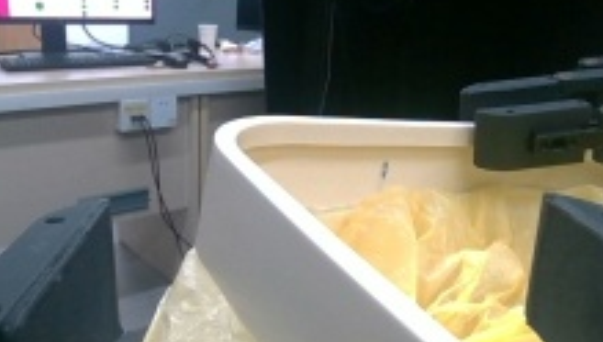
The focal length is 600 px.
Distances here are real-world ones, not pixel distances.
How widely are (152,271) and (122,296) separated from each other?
181mm

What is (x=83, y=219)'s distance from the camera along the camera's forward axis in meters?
0.09

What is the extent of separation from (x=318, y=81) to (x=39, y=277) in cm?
148.6

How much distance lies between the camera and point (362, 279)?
0.340 ft

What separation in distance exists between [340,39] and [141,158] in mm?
615

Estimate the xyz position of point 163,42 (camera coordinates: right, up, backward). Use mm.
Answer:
(-445, 411, -1913)

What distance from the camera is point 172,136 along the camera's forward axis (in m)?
1.65

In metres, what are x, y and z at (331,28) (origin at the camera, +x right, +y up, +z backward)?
(0.071, 0.347, -1.491)

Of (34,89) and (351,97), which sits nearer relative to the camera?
(34,89)

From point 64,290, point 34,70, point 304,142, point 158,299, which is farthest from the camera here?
point 158,299

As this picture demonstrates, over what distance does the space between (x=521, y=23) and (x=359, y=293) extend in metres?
1.28

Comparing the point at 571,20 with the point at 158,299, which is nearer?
the point at 571,20

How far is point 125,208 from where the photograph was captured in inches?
63.94

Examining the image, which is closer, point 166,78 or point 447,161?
point 447,161

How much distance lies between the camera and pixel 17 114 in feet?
4.50

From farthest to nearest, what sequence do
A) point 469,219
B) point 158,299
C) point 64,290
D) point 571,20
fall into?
point 158,299, point 571,20, point 469,219, point 64,290

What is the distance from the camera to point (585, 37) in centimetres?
116.2

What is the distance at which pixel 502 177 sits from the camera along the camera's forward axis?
259 mm

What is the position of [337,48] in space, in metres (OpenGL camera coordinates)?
(0.087, 0.306, -1.523)

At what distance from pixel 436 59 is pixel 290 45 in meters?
0.35

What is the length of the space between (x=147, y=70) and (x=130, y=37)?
33.4cm

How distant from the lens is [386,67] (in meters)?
1.56

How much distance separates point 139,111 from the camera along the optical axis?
1.56 meters
